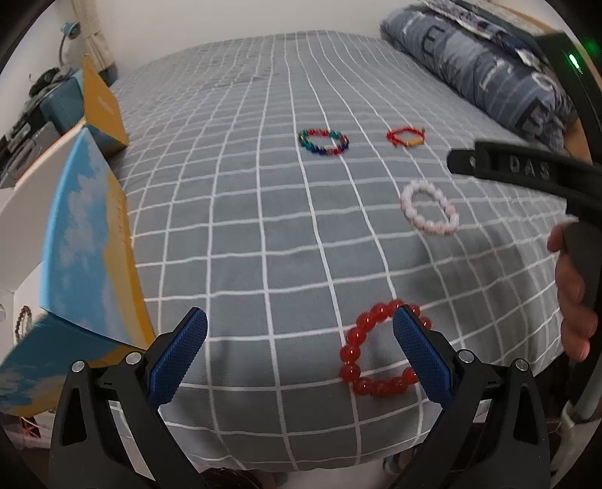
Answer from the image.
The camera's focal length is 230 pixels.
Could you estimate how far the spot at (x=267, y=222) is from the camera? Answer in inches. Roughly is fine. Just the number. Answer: 8
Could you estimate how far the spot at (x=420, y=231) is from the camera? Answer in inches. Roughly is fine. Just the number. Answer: 8
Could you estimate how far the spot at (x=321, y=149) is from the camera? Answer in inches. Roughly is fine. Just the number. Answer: 10
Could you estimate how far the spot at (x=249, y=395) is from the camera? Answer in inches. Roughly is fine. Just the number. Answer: 5
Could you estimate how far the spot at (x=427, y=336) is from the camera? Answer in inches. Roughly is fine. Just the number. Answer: 3
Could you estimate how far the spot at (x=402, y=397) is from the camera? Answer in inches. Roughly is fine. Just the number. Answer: 5
